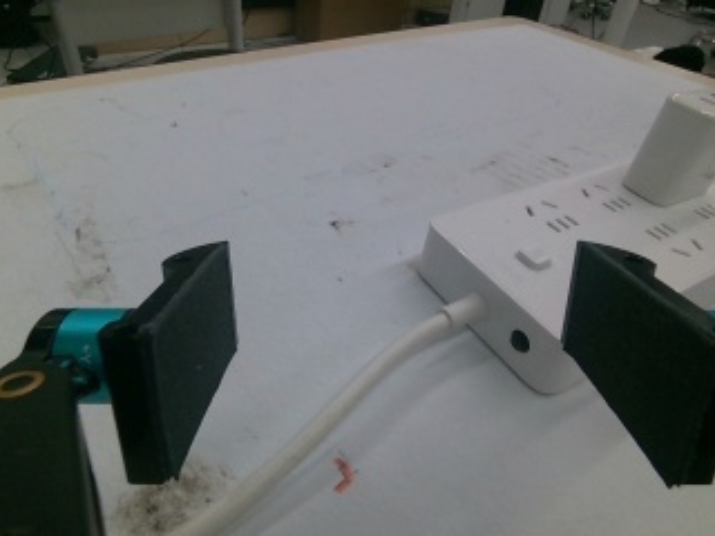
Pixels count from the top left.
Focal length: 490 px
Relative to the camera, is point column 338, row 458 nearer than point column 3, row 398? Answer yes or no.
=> no
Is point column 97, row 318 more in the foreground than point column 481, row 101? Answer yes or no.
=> yes
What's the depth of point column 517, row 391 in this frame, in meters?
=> roughly 0.188 m
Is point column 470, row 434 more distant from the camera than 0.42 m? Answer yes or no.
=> no
